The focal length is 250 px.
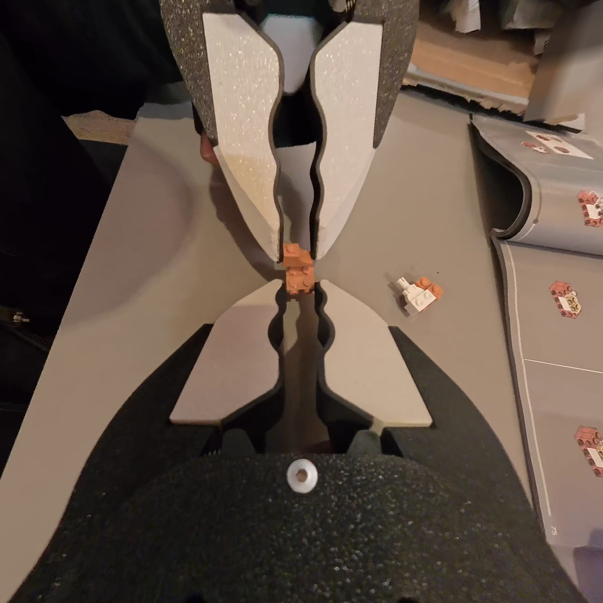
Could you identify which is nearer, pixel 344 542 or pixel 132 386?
pixel 344 542

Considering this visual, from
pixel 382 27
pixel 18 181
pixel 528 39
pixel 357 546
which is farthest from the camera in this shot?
pixel 528 39

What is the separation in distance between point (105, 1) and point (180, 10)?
157 millimetres

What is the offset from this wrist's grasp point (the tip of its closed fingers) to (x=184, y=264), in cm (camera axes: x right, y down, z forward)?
(-8.0, -1.6, 3.0)

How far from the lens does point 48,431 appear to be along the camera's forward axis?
0.432ft

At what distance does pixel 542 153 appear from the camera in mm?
210

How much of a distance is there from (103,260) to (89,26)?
0.167m

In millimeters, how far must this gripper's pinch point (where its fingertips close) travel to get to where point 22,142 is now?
189

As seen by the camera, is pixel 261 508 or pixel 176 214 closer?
pixel 261 508

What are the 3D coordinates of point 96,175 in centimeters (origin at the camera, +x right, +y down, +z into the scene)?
(-17.0, -10.5, 21.0)

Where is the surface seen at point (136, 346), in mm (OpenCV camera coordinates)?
(-99, 27, 151)

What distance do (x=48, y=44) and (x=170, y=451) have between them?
29.8 centimetres

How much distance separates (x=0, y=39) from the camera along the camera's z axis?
0.158m

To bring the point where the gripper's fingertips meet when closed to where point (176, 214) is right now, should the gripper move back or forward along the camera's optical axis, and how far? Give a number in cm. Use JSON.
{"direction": "forward", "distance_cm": 4.4}

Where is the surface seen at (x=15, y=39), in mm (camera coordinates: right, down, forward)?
(-204, -187, 180)

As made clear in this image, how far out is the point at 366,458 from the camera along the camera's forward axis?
0.172 feet

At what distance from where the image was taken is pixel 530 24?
29.1cm

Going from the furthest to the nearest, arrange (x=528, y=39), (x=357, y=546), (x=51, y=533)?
(x=528, y=39)
(x=51, y=533)
(x=357, y=546)

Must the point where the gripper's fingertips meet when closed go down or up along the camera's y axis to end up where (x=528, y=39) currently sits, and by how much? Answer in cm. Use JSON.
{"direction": "up", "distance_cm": 32.2}

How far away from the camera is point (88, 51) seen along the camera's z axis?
7.48 inches

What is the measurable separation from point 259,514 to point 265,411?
2.6 cm

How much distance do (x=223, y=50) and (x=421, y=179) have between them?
0.185 metres

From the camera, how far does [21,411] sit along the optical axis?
0.459 feet

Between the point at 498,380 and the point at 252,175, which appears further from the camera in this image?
the point at 498,380

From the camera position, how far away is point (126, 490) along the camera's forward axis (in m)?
0.050

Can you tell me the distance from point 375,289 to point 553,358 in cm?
12.2

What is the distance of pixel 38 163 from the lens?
0.161 m
